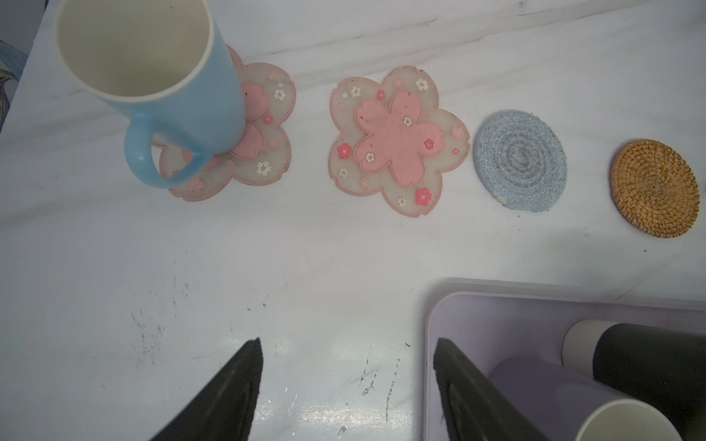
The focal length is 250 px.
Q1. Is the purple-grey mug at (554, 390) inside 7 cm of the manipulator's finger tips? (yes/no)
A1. No.

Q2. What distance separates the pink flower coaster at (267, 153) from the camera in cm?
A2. 24.3 cm.

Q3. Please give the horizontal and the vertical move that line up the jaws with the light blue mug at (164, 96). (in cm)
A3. 10.1 cm left, 8.1 cm up.

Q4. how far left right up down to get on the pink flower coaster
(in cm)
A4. 8.0 cm left, 2.9 cm up.

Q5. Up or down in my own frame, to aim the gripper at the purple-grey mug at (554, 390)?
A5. Down.

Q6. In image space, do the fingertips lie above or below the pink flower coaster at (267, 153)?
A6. Below.

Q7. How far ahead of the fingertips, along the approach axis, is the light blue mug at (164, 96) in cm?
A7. 8.5 cm.

